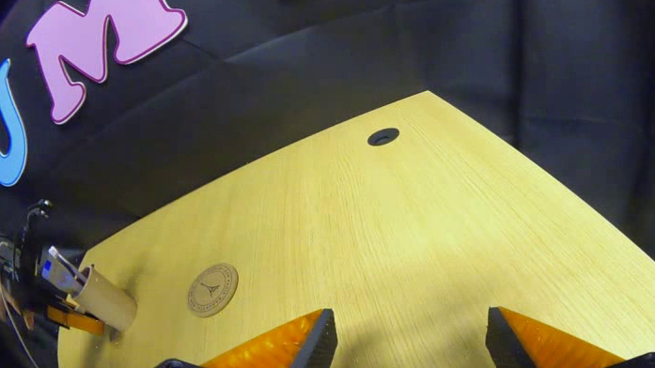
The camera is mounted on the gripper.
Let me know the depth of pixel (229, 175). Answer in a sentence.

The depth of pixel (229, 175) is 0.607 m.

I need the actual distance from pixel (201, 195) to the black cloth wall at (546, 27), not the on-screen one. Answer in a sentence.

The straight-line distance between pixel (201, 195) and the black cloth wall at (546, 27) is 0.737 m.

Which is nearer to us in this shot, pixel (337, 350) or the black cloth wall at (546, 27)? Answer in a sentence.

From the camera's viewpoint, the closer of pixel (337, 350) and the black cloth wall at (546, 27) is pixel (337, 350).

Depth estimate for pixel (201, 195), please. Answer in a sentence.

Looking through the camera, pixel (201, 195) is about 0.580 m away.

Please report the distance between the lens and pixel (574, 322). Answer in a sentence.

The camera is separated from pixel (574, 322) by 0.137 m.

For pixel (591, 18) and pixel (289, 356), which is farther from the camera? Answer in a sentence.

Of the two, pixel (591, 18) and pixel (289, 356), the farther is pixel (591, 18).

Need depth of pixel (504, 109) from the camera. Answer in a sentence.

From where the picture was taken, pixel (504, 109) is about 0.534 m away.

